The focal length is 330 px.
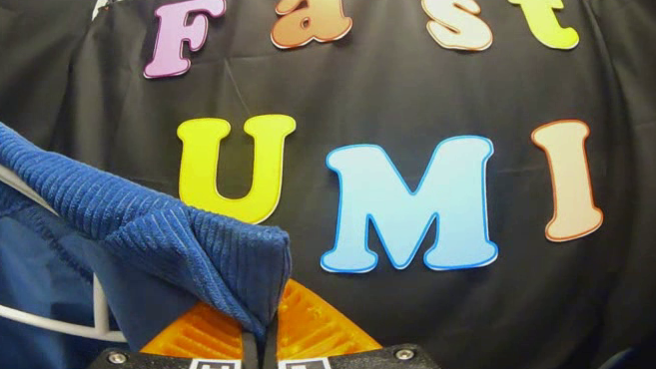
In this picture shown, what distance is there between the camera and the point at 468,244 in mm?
598

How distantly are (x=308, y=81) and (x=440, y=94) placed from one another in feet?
1.082

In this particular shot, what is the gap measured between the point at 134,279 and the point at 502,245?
65.4cm

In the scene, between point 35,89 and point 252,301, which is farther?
point 35,89

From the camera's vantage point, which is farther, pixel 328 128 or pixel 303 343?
pixel 328 128

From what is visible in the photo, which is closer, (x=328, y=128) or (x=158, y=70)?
(x=328, y=128)

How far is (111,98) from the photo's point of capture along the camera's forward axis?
812mm

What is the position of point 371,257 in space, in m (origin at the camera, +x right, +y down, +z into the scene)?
(0.093, 0.170, 0.637)

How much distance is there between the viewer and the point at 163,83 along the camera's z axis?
83.1 centimetres

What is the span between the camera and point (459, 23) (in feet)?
2.243

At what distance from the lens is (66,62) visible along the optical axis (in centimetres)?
79.3

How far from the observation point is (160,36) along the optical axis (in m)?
0.841

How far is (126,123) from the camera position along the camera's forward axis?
2.645ft

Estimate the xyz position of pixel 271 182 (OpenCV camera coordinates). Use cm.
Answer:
(-13.1, -0.6, 74.0)

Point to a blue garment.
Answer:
(38, 230)

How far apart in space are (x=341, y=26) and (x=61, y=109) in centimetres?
98.0

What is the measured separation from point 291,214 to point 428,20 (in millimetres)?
645

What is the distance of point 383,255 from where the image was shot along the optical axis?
63.2 cm
